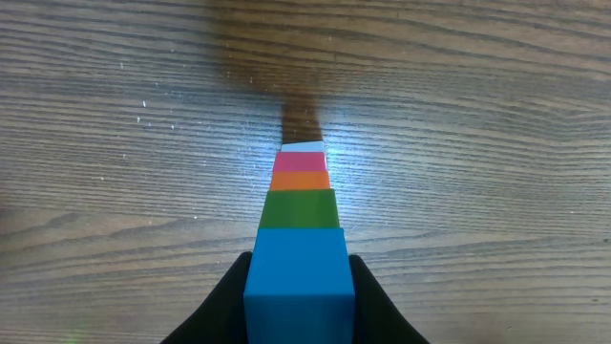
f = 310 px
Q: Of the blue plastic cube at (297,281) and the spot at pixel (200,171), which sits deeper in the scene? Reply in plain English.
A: That's the spot at pixel (200,171).
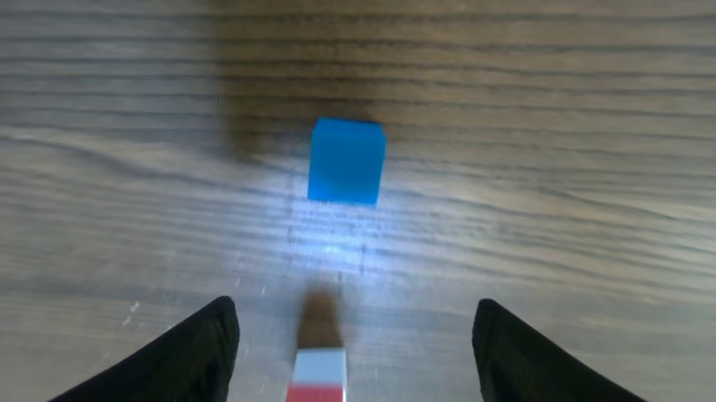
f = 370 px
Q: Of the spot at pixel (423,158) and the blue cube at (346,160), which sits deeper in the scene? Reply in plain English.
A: That's the spot at pixel (423,158).
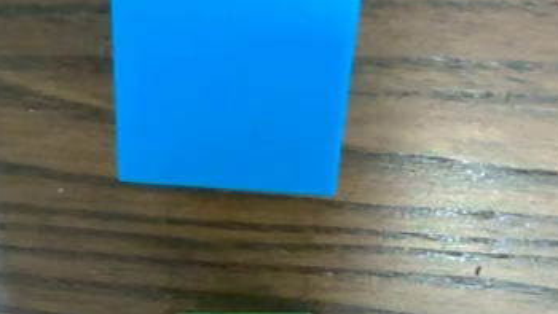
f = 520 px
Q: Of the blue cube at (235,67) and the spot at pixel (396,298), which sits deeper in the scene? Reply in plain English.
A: That's the spot at pixel (396,298).
